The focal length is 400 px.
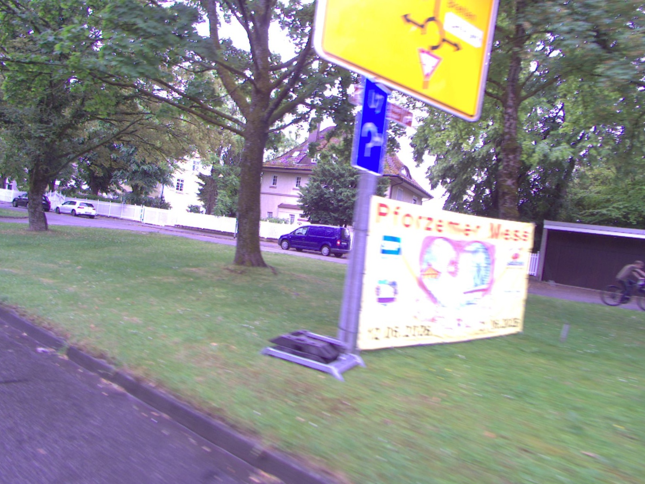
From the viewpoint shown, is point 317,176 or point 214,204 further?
point 214,204

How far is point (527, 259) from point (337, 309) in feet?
11.1

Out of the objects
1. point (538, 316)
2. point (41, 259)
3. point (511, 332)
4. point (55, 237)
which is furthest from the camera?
point (55, 237)

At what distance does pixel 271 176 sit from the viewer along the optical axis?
137ft

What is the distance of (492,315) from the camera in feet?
19.6

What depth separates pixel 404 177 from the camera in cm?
3829

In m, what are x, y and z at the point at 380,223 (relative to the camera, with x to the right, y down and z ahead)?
(0.70, -0.22, 4.73)

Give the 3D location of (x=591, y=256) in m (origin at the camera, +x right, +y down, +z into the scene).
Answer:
(15.75, 0.79, 22.31)

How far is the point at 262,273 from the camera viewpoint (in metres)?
10.2

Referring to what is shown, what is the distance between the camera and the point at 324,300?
8.12 meters

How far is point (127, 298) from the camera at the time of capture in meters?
6.76

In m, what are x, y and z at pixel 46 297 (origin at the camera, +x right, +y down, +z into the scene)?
(-4.25, 0.82, 6.40)

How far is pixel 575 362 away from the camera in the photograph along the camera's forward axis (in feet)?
16.8

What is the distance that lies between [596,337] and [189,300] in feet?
23.8

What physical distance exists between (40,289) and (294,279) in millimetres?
5127

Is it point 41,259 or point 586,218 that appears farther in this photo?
point 586,218

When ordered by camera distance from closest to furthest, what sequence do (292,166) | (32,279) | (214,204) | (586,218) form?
(32,279) → (586,218) → (214,204) → (292,166)

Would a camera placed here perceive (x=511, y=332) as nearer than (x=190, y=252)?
Yes

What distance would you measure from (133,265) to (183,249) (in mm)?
5702

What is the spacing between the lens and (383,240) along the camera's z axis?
4782 mm

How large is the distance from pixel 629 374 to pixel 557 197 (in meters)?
23.3

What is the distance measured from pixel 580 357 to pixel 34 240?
16780 millimetres

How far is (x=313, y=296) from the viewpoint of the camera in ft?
27.7
